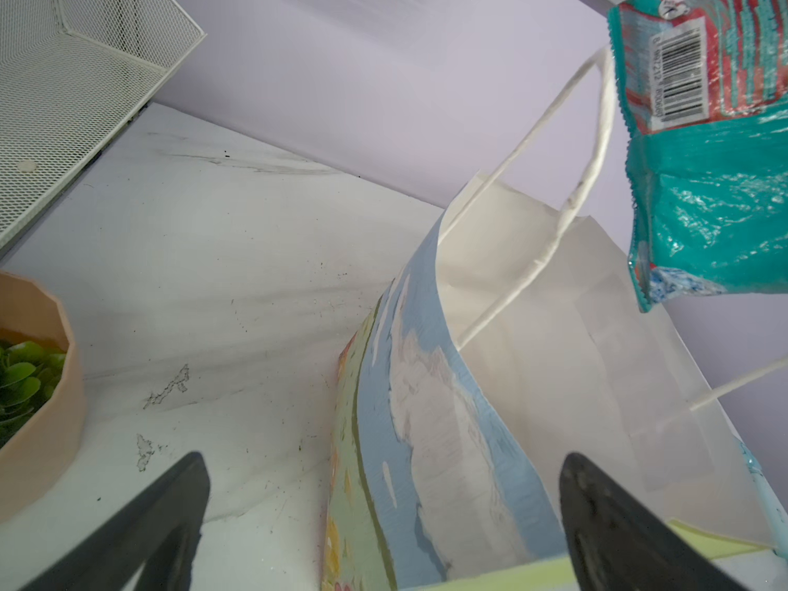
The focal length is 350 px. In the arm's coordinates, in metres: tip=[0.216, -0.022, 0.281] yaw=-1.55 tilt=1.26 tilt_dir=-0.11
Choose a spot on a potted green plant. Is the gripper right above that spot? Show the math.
Potted green plant: at (4, 426)
Where the gripper would land: (255, 576)
Offset right in the image ≈ -0.159 m
Offset up in the image ≈ 0.045 m
Image right, in the arm's axes = (cos(yaw), sin(yaw)) = (cos(-1.55), sin(-1.55)) = (0.021, -1.000)
Image up, in the arm's axes = (-sin(yaw), cos(yaw)) = (1.000, 0.021)
Move = offset right × image right + offset up × image up = -0.159 × (0.021, -1.000) + 0.045 × (1.000, 0.021) = (0.042, 0.160) m
New position = tip + move = (0.216, -0.022) + (0.042, 0.160) = (0.258, 0.138) m
Length of the move = √(0.042² + 0.160²) = 0.165 m
Lined up (within 0.02 m)? 0.165 ≥ 0.02, so no
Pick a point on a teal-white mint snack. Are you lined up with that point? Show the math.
Teal-white mint snack: at (741, 182)
Where the gripper would land: (255, 576)
Offset right in the image ≈ 0.105 m
Offset up in the image ≈ 0.082 m
Image right, in the arm's axes = (cos(yaw), sin(yaw)) = (cos(-1.55), sin(-1.55)) = (0.021, -1.000)
Image up, in the arm's axes = (-sin(yaw), cos(yaw)) = (1.000, 0.021)
Move = offset right × image right + offset up × image up = 0.105 × (0.021, -1.000) + 0.082 × (1.000, 0.021) = (0.084, -0.103) m
New position = tip + move = (0.216, -0.022) + (0.084, -0.103) = (0.300, -0.125) m
Length of the move = √(0.084² + (-0.103)²) = 0.133 m
Lined up (within 0.02 m)? 0.133 ≥ 0.02, so no
